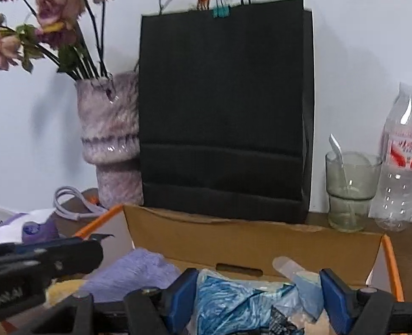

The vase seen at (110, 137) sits 513 millimetres from the camera.
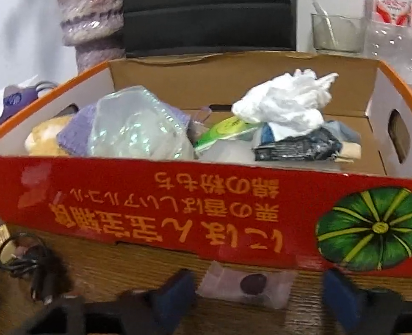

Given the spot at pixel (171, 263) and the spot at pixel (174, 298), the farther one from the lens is the spot at pixel (171, 263).
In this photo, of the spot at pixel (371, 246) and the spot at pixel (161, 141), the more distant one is the spot at pixel (161, 141).
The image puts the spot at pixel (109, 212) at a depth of 180 millimetres.
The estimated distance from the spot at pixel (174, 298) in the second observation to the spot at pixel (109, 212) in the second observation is 93 millimetres.
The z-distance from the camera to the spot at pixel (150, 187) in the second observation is 157 millimetres.
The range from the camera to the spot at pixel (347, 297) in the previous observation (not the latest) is 88 millimetres.
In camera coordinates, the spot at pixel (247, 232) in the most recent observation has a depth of 157 millimetres.
